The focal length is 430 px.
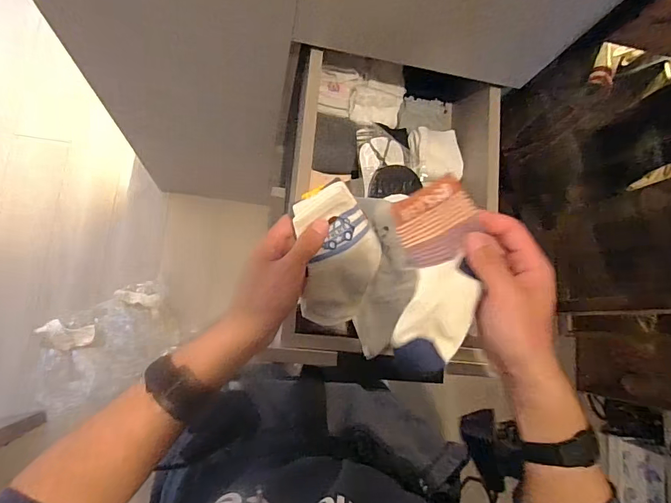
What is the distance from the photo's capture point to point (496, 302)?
0.34 metres

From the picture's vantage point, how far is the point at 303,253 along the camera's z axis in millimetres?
395

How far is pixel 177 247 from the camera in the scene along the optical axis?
1448 millimetres

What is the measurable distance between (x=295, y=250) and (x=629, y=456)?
155.8cm

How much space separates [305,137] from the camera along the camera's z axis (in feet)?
2.03

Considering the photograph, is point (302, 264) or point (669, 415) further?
point (669, 415)

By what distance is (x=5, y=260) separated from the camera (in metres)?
1.35

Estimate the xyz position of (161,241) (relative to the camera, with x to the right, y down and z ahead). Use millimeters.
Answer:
(-589, -34, 1442)

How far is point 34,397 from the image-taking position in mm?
1271

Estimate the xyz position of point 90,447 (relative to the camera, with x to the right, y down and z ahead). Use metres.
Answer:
(-0.194, 0.155, 0.338)

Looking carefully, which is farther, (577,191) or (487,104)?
(577,191)

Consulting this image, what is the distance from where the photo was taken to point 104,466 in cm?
33.7

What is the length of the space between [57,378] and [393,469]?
4.050 ft

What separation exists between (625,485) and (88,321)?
1.81m

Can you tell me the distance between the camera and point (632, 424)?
1368mm

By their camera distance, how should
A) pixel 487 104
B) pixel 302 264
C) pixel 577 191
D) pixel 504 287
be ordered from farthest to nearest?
pixel 577 191, pixel 487 104, pixel 302 264, pixel 504 287

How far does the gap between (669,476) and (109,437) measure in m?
1.55

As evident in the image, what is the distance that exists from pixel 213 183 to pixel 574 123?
0.85 m

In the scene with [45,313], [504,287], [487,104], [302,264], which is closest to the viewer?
[504,287]

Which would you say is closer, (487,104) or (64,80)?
(487,104)

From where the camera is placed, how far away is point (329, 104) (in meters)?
0.72

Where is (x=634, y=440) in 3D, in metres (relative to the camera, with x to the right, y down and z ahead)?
(0.948, 0.601, 1.368)

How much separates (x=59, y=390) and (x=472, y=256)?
1367 millimetres
